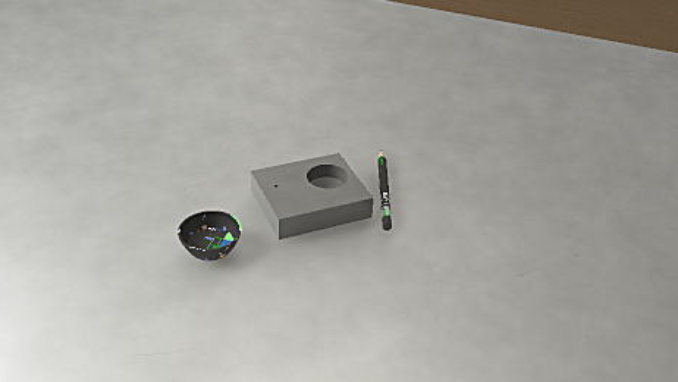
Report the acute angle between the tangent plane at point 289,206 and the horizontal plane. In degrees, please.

0

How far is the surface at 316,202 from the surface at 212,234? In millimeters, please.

107

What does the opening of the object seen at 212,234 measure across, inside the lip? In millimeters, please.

56

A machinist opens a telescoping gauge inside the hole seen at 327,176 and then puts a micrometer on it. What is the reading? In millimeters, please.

44

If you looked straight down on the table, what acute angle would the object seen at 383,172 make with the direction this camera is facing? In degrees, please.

1

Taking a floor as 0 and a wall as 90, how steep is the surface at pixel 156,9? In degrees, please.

0

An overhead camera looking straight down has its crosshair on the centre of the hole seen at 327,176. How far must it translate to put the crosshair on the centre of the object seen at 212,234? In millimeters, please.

142

